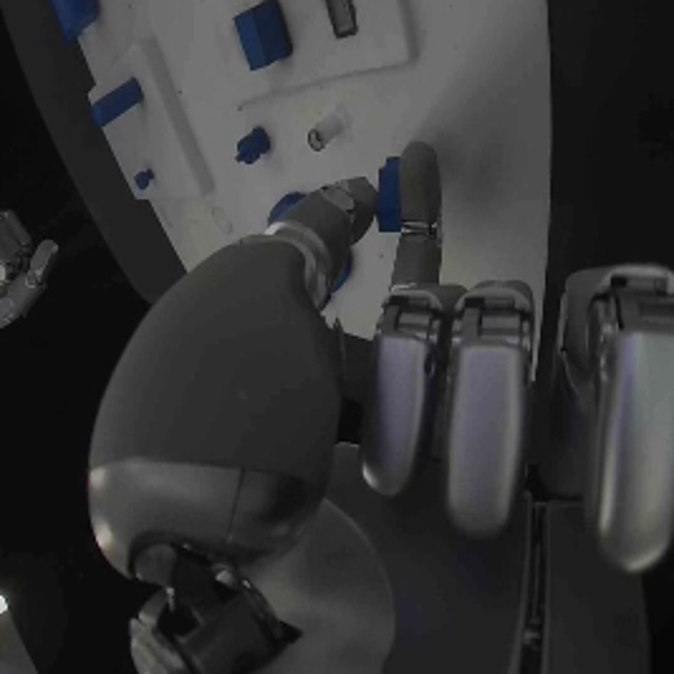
- Of the point at [84, 382] and the point at [167, 218], which is a longer way from the camera?
- The point at [84, 382].
- Is the point at [657, 225] out past 0.2m from the camera? Yes or no?
- No.
- How far away does the point at [528, 89] sit from the point where this was shot?
- Approximately 0.096m.
- Checking: how far is the point at [283, 89] from the point at [634, 230]?
- Approximately 0.167m.
- Given the point at [283, 89] and the point at [342, 309], return the one closer to the camera.
- The point at [283, 89].
- What's the length of the vector from the point at [528, 89] to the point at [84, 382]?
- Approximately 1.501m.
